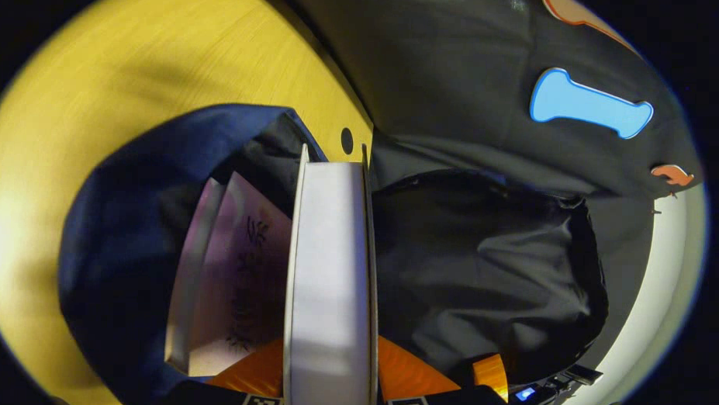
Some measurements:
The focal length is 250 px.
the thick book at pixel (331, 283) observed depth	10.2 centimetres.
closest between the point at (454, 161) and the point at (271, 361)	The point at (271, 361).
camera-to-point at (256, 52) distance	20.2 centimetres.
the point at (340, 282) observed depth	10.2 centimetres.
camera-to-point at (448, 90) distance	34.0 centimetres.
line length the thick book at pixel (331, 283) to the point at (501, 88)	38.6 centimetres.
the point at (501, 88) depth estimate	29.1 centimetres.
